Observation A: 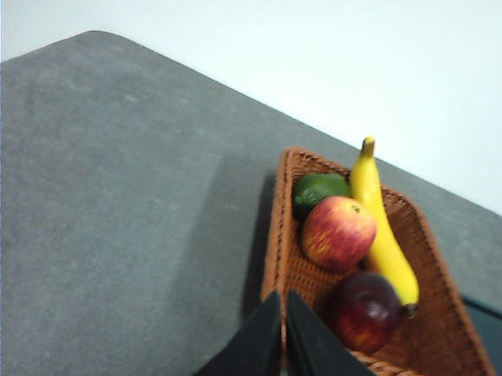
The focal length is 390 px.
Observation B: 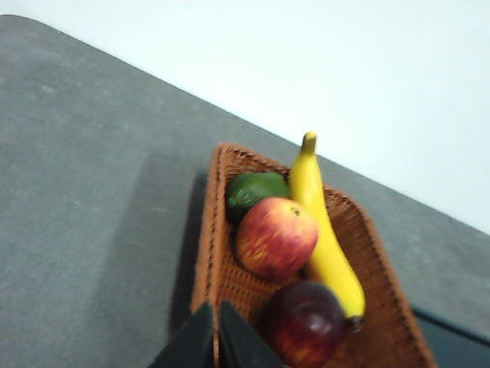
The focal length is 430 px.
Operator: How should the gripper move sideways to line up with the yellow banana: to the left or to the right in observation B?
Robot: Right.
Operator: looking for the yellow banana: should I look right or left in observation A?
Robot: Right.
